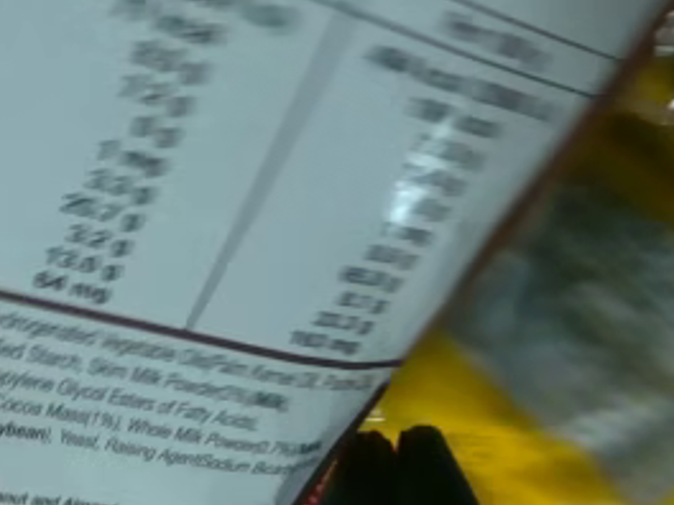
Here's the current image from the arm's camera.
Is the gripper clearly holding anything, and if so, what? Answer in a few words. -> Unclear; its dark tips are near a package
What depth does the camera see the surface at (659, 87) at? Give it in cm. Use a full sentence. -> The surface at (659, 87) is at a depth of 8.8 cm.
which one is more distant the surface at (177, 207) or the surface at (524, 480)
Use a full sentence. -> Of the surface at (177, 207) and the surface at (524, 480), the more distant from the viewpoint is the surface at (524, 480).
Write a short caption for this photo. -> Close-up of a food package label
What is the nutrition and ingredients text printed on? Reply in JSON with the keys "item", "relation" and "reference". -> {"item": "nutrition and ingredients text", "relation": "on", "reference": "food package"}
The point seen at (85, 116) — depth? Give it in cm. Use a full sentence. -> From the lens, the point seen at (85, 116) is about 6.0 cm away.
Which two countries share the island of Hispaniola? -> Haiti and the Dominican Republic share the island of Hispaniola.
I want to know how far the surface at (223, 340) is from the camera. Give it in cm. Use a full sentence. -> The z-distance from the camera to the surface at (223, 340) is 7.5 cm.
